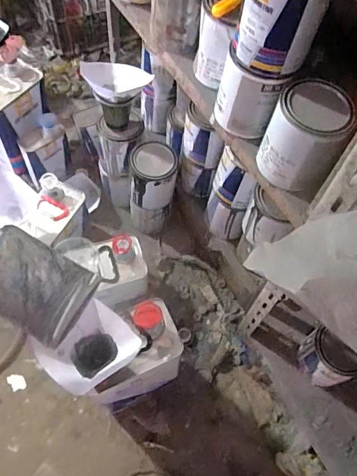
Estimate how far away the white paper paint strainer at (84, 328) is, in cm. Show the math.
Endpoints: (47, 374), (123, 318)
Actual span ≈ 13.0 cm
Span in the image = √((123 - 47)² + (374 - 318)²) = 94 px
Focal length ≈ 420 px
Depth = focal length · actual span / span in the image = 420 · 13.0 / 94 = 58.1 cm
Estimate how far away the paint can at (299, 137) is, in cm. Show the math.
Endpoints: (330, 83), (285, 191)
Actual span ≈ 17.4 cm
Span in the image = √((330 - 285)² + (191 - 83)²) = 117 px
Depth = focal length · actual span / span in the image = 420 · 17.4 / 117 = 62.5 cm
